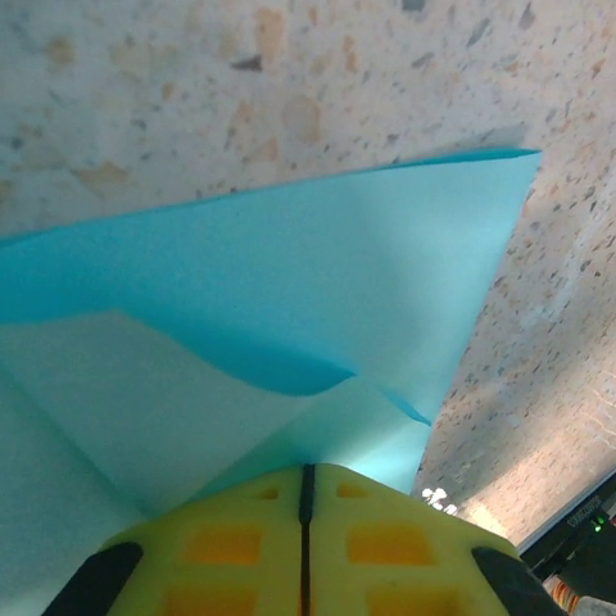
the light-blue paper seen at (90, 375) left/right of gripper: Left.
